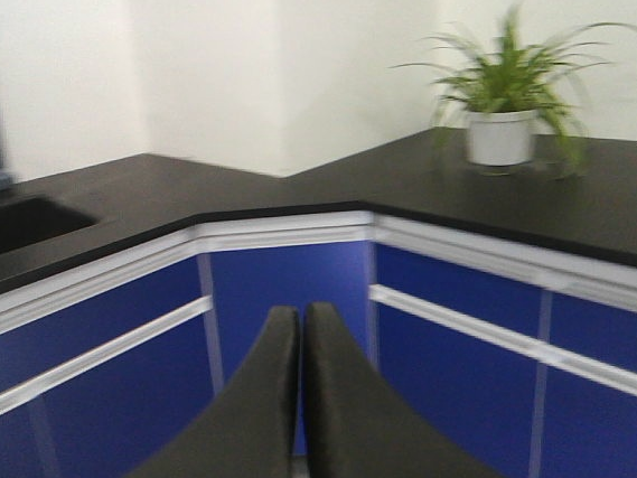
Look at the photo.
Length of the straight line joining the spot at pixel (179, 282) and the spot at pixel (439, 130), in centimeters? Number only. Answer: 84.5
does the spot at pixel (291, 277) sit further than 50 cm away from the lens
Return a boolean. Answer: true
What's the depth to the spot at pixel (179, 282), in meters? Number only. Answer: 1.211
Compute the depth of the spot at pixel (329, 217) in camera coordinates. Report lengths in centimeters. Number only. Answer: 120.5
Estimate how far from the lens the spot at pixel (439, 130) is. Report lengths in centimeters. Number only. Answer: 156.3
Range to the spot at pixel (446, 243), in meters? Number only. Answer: 1.095
